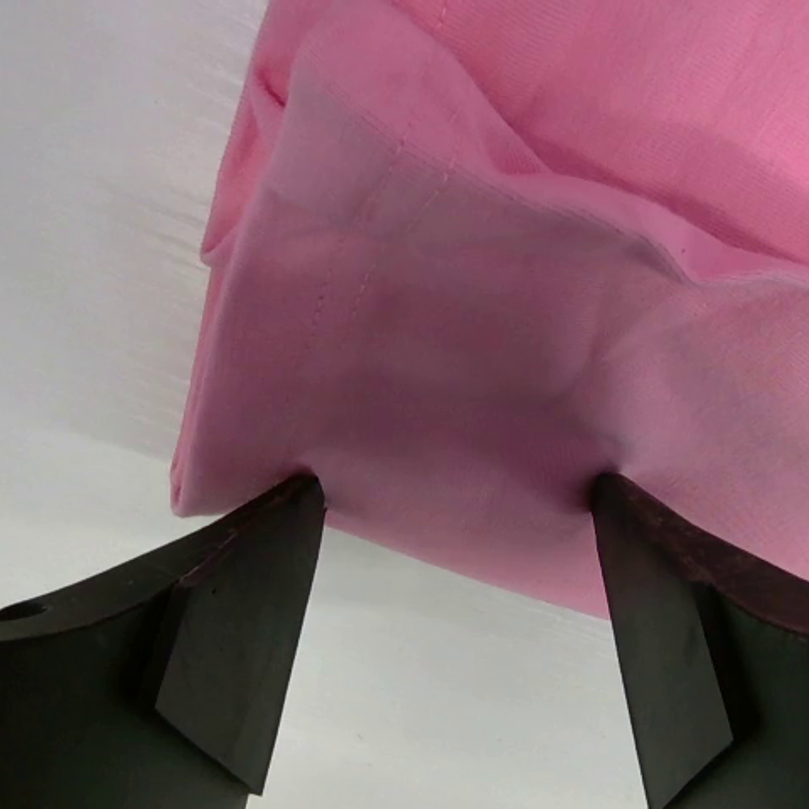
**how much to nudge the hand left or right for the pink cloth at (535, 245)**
Right 1.6 centimeters.

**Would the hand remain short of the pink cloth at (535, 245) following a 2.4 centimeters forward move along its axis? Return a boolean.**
False

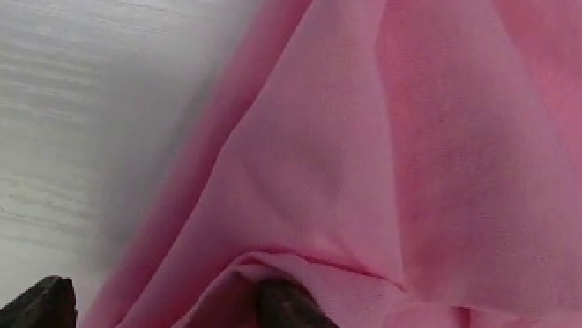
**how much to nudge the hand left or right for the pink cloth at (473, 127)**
Right 6.2 centimeters.

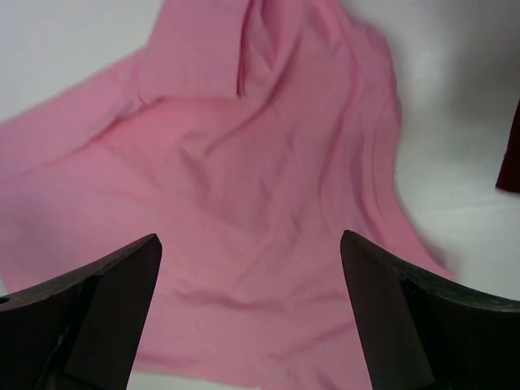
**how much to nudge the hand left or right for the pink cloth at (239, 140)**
Left 1.4 centimeters.

